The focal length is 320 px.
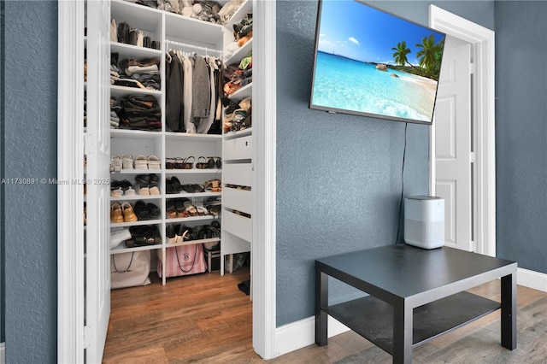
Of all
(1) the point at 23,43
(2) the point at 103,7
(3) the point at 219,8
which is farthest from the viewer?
(3) the point at 219,8

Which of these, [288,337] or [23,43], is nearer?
[23,43]

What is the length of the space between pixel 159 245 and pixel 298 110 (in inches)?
68.2

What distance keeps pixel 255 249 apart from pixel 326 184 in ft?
1.75

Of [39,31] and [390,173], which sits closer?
[39,31]

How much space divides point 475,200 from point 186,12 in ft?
10.2

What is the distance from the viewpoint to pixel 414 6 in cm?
218

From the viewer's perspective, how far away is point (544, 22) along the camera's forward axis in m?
2.44

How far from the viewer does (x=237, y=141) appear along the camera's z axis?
2.51 m

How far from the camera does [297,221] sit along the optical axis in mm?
1719

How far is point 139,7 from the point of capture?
2625mm

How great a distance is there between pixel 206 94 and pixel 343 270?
6.64 ft

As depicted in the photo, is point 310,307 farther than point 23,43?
Yes

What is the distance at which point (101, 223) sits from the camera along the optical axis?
1.56 meters

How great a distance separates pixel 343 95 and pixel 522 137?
1.87 metres

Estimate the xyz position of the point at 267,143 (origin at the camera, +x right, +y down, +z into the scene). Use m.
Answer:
(-0.03, -0.19, 1.61)

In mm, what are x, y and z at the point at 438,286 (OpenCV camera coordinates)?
(708, 450, 1378)

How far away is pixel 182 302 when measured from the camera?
2.33 metres

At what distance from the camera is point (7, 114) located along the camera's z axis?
1.12 meters

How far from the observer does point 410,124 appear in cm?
218

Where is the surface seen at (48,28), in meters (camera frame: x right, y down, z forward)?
(-0.83, -0.57, 1.18)

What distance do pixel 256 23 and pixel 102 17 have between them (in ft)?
2.46

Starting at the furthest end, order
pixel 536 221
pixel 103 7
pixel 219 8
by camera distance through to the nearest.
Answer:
pixel 219 8, pixel 536 221, pixel 103 7
